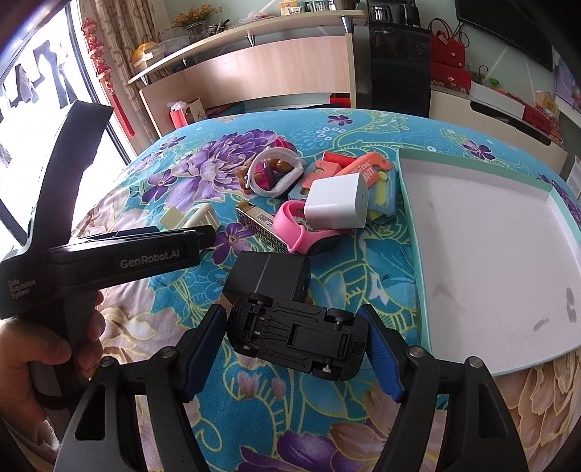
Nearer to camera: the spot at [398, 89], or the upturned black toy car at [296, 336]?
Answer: upturned black toy car at [296, 336]
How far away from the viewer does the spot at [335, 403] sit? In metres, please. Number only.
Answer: 0.108
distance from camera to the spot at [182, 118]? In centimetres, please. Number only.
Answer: 109.7
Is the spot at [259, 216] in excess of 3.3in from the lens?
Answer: yes
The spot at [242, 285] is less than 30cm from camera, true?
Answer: yes
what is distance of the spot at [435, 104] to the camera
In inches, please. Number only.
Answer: 32.8
